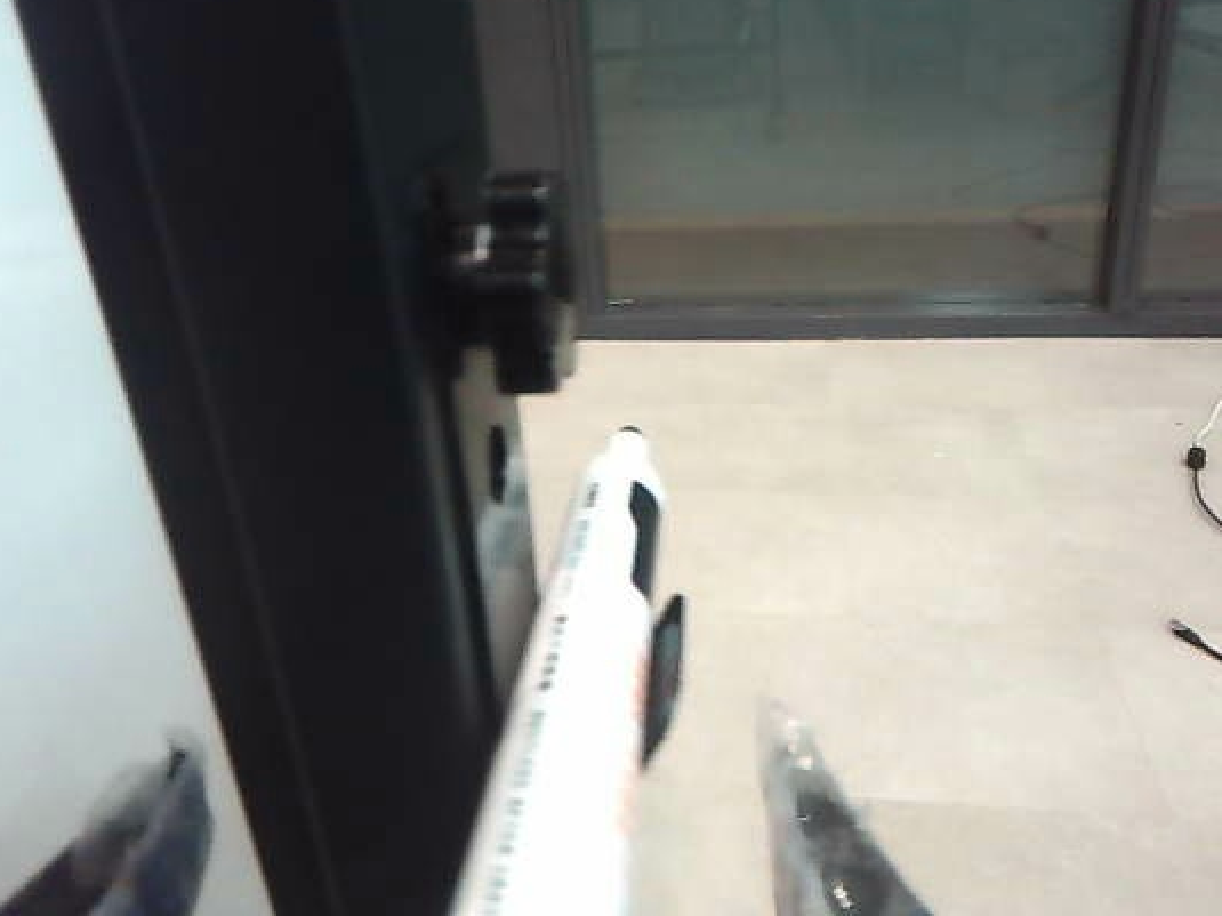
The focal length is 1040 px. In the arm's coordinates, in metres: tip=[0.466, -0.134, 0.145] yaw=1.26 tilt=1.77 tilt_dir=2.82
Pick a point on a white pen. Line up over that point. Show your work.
White pen: at (583, 690)
Where the gripper would land: (487, 796)
Gap right in the image ~ 0.009 m
Gap up in the image ~ 0.013 m
Image right, in the arm's axes = (cos(yaw), sin(yaw)) = (cos(1.26), sin(1.26)) = (0.306, 0.952)
Image up, in the arm's axes = (-sin(yaw), cos(yaw)) = (-0.952, 0.306)
Move = gap right * image right + gap up * image up = 0.009 * (0.306, 0.952) + 0.013 * (-0.952, 0.306) = (-0.010, 0.013) m
Goal = tip + move = (0.466, -0.134) + (-0.010, 0.013) = (0.456, -0.121) m
Length of the move = sqrt((-0.010)**2 + 0.013**2) = 0.016 m
Already lined up (within 0.02 m)? 0.016 < 0.02, so yes
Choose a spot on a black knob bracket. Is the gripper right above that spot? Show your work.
Black knob bracket: at (512, 277)
Where the gripper would land: (487, 796)
Gap right in the image ~ 0.005 m
Gap up in the image ~ 0.014 m
Image right, in the arm's axes = (cos(yaw), sin(yaw)) = (cos(1.26), sin(1.26)) = (0.306, 0.952)
Image up, in the arm's axes = (-sin(yaw), cos(yaw)) = (-0.952, 0.306)
Move = gap right * image right + gap up * image up = 0.005 * (0.306, 0.952) + 0.014 * (-0.952, 0.306) = (-0.012, 0.009) m
Goal = tip + move = (0.466, -0.134) + (-0.012, 0.009) = (0.454, -0.125) m
Length of the move = sqrt((-0.012)**2 + 0.009**2) = 0.015 m
Lined up (within 0.02 m)? 0.015 < 0.02, so yes
